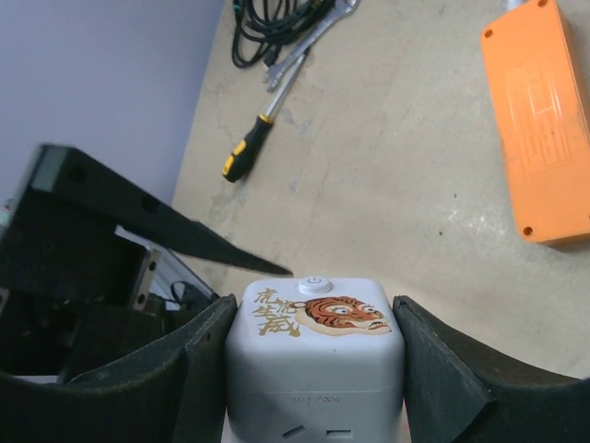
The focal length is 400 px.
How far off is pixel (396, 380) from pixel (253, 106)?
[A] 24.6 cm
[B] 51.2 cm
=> [B]
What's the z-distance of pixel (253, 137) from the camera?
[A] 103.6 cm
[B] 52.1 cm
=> [B]
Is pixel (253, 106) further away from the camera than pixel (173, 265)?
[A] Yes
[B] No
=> [B]
